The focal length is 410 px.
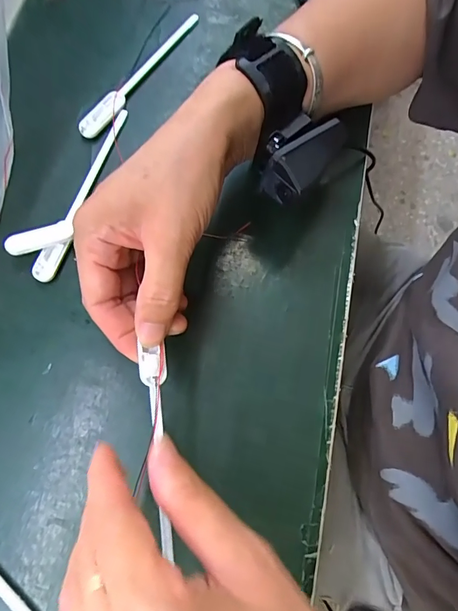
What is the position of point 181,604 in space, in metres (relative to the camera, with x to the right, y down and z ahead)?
(-0.015, 0.092, 0.127)

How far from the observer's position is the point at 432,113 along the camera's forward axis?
12.76 inches

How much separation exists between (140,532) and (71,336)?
0.500 ft

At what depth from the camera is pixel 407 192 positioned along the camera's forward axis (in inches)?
46.30

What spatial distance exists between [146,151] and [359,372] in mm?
317

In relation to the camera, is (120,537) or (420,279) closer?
(120,537)

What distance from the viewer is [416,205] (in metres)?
1.124

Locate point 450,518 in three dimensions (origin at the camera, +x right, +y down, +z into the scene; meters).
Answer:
(0.168, 0.161, 0.311)

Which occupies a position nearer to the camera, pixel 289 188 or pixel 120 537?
pixel 120 537

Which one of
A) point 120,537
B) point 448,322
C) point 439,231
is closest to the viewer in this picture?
point 120,537

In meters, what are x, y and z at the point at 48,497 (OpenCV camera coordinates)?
(-0.107, 0.114, 0.243)

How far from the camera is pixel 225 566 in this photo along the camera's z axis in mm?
147

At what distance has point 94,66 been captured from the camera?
1.105 ft

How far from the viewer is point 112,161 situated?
294 millimetres

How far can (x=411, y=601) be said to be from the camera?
36.0cm

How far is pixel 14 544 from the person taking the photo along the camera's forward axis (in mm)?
235

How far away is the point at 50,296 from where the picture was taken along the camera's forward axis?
275 mm

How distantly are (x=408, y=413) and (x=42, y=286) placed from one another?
0.303 meters

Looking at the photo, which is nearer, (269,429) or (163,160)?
(163,160)

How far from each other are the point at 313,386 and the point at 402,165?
1095mm

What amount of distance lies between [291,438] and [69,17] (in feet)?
1.236

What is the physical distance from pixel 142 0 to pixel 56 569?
16.50 inches

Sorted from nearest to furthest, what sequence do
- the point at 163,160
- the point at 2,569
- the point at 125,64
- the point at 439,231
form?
the point at 163,160, the point at 2,569, the point at 125,64, the point at 439,231
